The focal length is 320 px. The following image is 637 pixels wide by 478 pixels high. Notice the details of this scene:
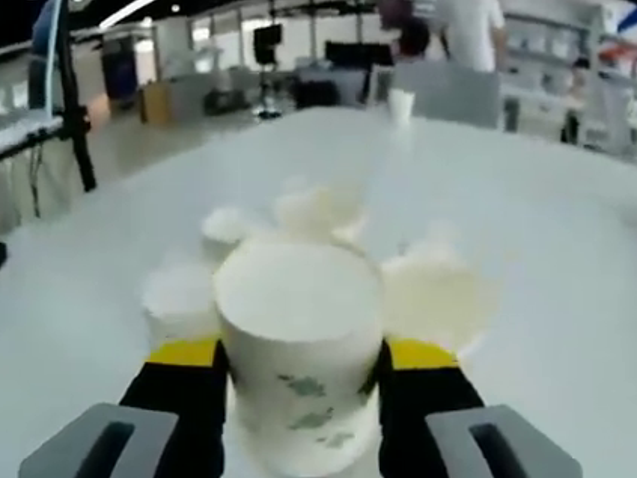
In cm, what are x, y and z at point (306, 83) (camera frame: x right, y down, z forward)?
(-15.2, -218.9, 413.7)

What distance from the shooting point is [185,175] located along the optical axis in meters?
0.542

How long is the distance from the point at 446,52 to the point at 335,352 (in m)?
2.491

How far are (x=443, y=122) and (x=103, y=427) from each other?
3.370ft

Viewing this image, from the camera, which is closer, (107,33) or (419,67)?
(419,67)

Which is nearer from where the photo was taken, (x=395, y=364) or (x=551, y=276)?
(x=395, y=364)

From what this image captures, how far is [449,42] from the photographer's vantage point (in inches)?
72.64

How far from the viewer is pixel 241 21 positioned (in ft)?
15.255

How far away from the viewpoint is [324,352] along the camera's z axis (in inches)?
3.14

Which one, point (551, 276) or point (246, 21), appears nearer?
point (551, 276)

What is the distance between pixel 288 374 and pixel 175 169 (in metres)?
0.588

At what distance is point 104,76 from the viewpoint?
4.414 meters

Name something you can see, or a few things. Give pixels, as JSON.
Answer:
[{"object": "white worktop", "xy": [585, 329]}]

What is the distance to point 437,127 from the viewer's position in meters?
0.836

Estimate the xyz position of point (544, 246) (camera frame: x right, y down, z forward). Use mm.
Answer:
(277, 19, 321)

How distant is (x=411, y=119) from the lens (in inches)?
36.19

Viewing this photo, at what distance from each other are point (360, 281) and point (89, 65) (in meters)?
6.691

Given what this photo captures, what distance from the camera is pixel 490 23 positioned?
5.250ft
